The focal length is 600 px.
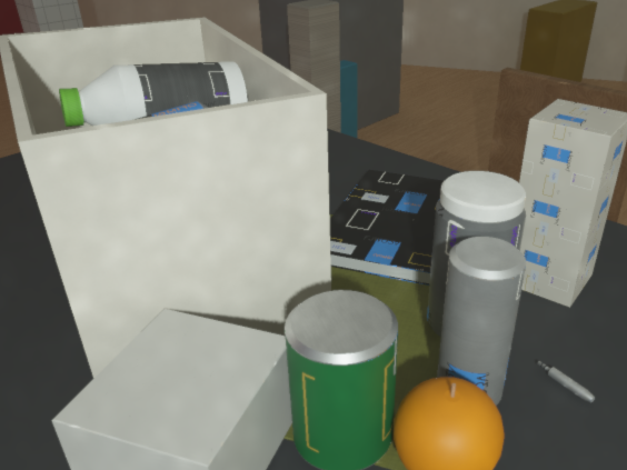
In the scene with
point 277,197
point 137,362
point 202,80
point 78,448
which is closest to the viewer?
point 78,448

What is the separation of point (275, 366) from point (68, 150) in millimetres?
187

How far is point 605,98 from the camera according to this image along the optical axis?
1.651 meters

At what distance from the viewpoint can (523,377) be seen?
1.599 feet

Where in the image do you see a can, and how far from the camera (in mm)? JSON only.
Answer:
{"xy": [341, 379], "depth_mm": 365}

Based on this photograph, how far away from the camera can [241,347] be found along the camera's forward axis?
42.0cm

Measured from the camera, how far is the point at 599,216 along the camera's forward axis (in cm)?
54.1

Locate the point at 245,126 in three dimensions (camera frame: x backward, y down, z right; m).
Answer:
(-0.425, -0.075, -0.047)

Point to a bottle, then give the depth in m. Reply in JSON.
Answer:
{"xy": [151, 91], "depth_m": 0.503}

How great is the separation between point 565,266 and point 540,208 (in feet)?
0.202

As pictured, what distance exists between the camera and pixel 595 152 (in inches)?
19.19

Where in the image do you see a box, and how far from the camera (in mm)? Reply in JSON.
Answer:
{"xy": [568, 193], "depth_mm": 518}

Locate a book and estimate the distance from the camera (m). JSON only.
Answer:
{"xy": [387, 227], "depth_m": 0.675}

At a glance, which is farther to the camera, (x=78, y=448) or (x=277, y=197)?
(x=277, y=197)

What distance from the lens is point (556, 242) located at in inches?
21.46

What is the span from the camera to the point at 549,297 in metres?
0.574

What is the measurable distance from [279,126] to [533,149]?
23.7 cm

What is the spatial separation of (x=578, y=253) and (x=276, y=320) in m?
0.284

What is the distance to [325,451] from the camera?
40.2 cm

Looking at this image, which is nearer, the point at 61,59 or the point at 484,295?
the point at 484,295

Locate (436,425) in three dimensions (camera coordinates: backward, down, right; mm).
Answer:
(-368, 120, 77)
